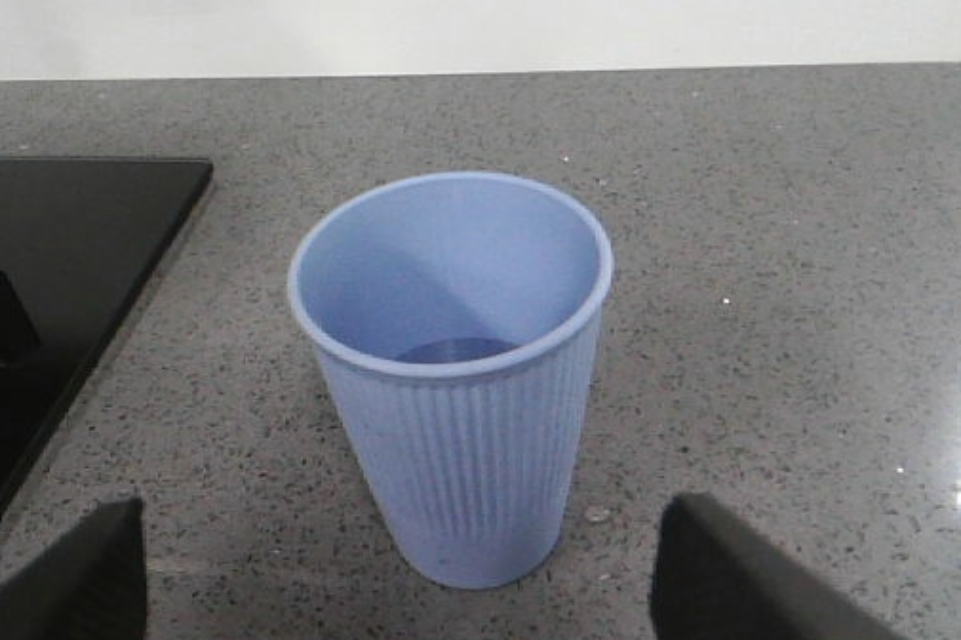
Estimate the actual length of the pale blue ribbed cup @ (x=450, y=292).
11 centimeters end to end.

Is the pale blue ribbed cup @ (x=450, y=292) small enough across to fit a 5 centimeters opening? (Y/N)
N

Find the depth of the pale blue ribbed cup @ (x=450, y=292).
It's 28 centimeters away.

